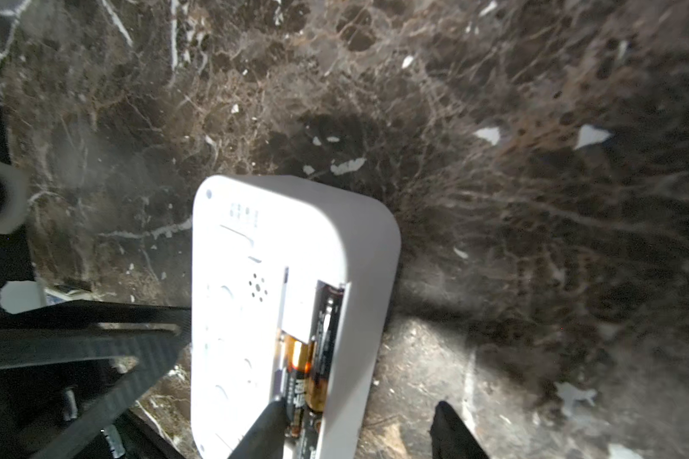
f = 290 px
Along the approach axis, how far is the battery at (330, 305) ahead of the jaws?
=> Approximately 0.010 m.
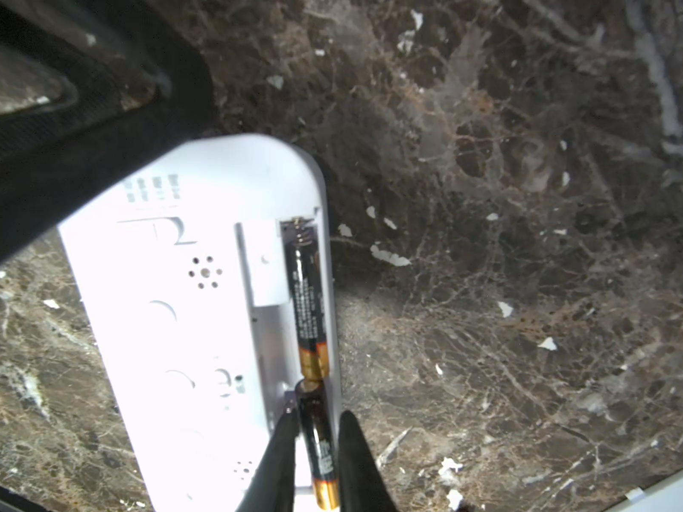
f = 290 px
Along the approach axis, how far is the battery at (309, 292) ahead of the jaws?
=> Approximately 0.010 m.
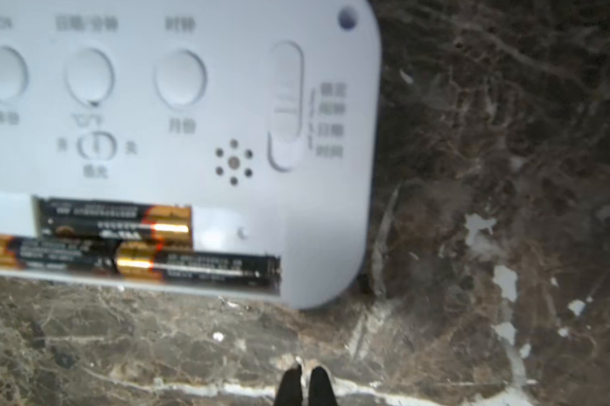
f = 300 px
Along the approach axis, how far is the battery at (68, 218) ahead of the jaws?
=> Approximately 0.009 m.
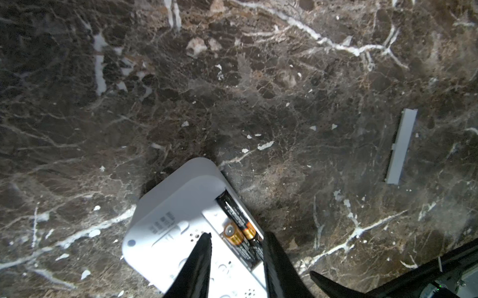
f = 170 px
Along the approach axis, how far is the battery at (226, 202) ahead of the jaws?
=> Approximately 0.024 m.
